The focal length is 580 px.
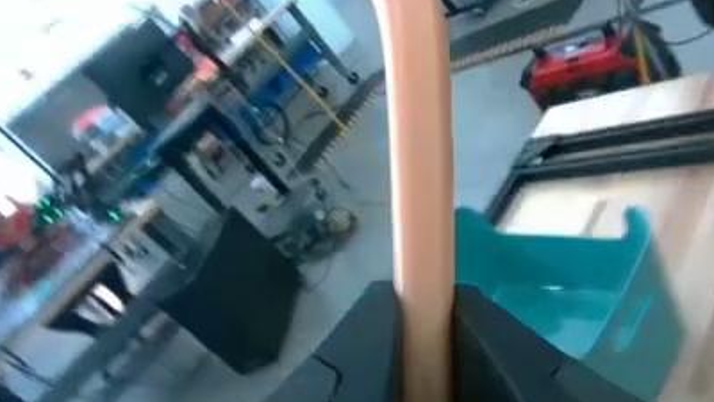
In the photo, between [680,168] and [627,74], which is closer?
[680,168]

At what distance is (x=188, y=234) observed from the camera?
3.042m

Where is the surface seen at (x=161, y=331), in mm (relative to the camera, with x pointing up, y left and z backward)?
(-801, 1201, -3560)

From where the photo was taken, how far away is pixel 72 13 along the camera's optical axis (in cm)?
394.0

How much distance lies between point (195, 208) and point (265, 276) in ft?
3.573

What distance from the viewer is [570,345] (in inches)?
21.83

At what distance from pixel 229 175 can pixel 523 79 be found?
2727 mm

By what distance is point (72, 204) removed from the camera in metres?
3.260

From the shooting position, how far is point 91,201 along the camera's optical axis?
10.546ft

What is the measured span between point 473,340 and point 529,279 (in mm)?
603

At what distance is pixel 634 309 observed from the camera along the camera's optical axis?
0.432m

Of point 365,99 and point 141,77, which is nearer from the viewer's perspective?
point 141,77

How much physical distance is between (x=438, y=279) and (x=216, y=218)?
9.713 feet

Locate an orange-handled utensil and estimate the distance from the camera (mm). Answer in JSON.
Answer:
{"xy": [407, 149], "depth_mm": 88}

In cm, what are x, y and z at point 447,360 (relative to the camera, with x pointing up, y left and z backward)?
(-2.6, -1.5, -9.4)

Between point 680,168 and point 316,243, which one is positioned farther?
point 316,243

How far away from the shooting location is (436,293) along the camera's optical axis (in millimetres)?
92

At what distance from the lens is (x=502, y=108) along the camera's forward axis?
3109 mm
